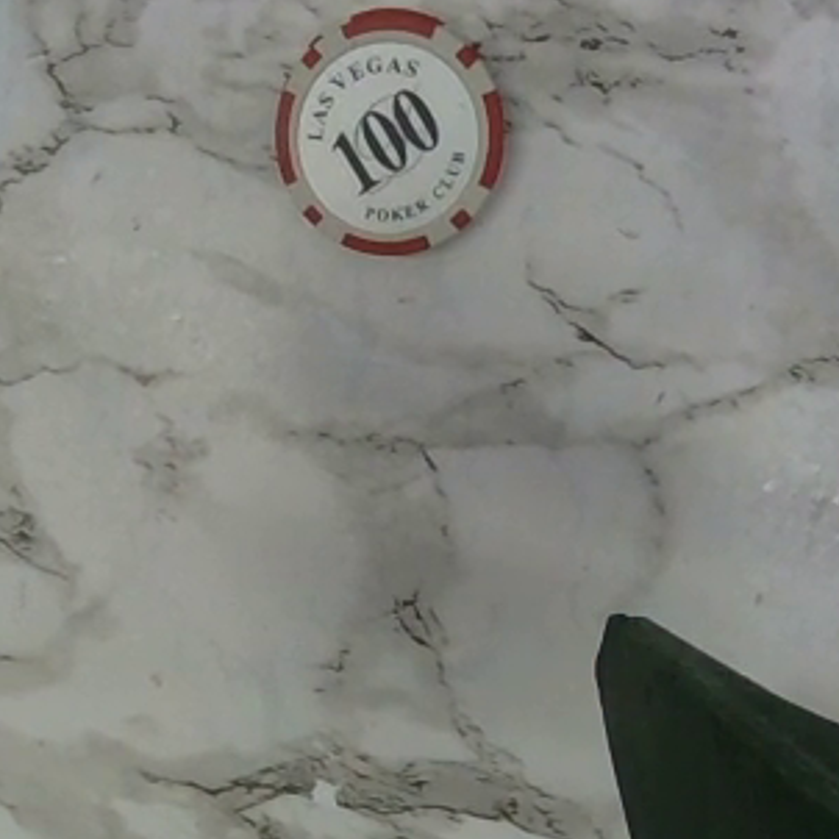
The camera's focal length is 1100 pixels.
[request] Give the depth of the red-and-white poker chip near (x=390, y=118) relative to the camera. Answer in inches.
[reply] ~7.4 in.
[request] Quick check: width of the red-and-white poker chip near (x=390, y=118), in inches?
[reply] ~1.6 in.
